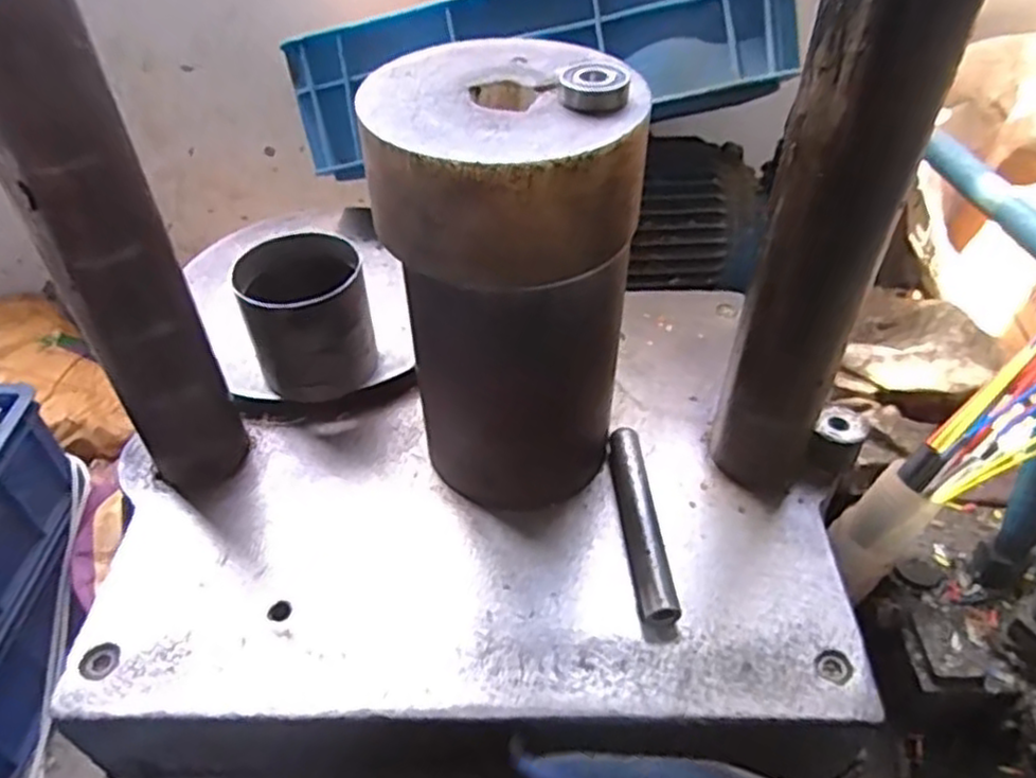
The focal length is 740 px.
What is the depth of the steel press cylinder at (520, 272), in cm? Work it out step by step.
Endpoints: (502, 38), (502, 509)
Real size ≈ 29.0 cm
Apparent size = 509 - 38 = 471 px
Depth = focal length * real size / apparent size = 740 * 29.0 / 471 = 45.6 cm
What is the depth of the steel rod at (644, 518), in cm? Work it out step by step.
Endpoints: (614, 430), (664, 627)
Real size ≈ 13.3 cm
Apparent size = sqrt((664 - 614)^2 + (627 - 430)^2) = 203 px
Depth = focal length * real size / apparent size = 740 * 13.3 / 203 = 48.5 cm
